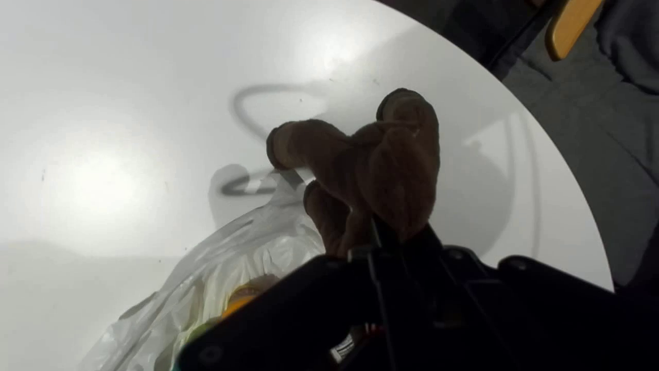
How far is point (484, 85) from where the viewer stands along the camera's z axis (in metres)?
0.41

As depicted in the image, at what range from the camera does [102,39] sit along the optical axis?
1.035 ft

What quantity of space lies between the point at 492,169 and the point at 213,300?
327mm

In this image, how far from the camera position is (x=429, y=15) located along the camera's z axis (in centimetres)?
116.4

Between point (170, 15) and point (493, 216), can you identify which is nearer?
point (170, 15)

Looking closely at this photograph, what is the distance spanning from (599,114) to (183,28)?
0.91 metres

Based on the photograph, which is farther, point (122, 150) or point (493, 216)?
point (493, 216)

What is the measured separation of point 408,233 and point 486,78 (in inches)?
12.94

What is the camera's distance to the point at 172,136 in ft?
1.11

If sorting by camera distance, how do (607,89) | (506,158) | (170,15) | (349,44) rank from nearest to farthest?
(170,15) → (349,44) → (506,158) → (607,89)

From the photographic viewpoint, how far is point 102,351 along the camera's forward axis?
34.3 centimetres

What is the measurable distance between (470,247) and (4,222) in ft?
1.47

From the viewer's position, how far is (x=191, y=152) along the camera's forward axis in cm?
34.4

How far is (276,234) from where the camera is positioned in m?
0.33

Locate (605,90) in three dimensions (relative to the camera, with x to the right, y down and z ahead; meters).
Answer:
(0.623, -0.220, 0.858)

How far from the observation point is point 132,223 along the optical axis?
338 mm

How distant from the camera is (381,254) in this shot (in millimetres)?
127

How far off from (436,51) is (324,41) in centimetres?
11.9

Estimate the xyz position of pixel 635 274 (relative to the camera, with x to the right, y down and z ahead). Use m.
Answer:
(0.767, 0.220, 0.955)

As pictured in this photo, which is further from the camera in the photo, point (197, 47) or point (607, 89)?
point (607, 89)

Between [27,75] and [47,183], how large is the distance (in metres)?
0.09

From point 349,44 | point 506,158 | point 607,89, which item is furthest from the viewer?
point 607,89

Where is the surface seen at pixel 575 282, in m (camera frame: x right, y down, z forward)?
(0.072, 0.028, 0.112)
